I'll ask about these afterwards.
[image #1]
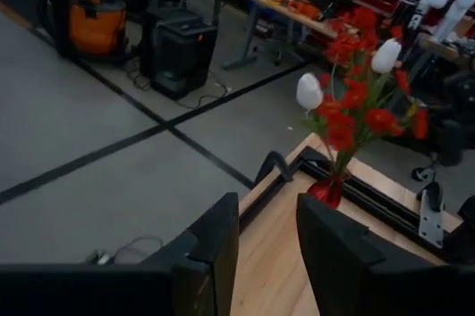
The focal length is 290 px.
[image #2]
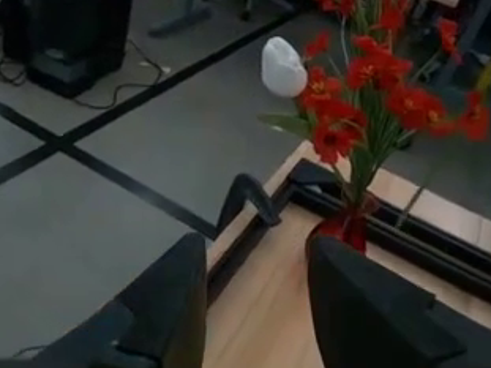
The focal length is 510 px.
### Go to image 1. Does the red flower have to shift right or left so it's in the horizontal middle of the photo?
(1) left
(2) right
1

